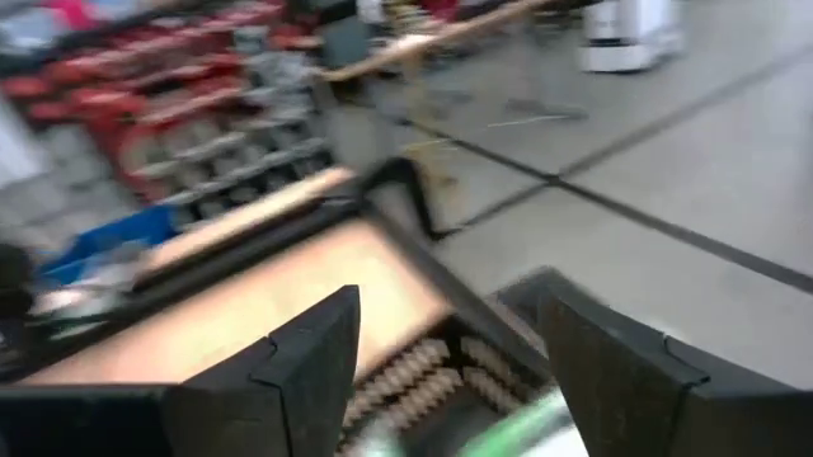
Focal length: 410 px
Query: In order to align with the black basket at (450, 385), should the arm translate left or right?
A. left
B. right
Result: B
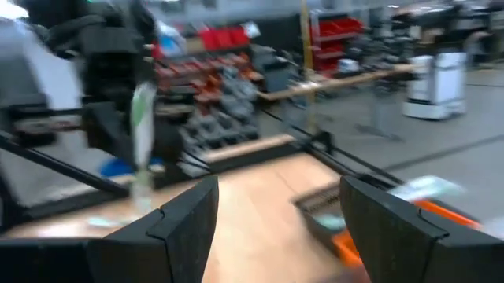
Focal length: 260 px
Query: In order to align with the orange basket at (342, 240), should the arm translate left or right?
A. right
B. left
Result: A
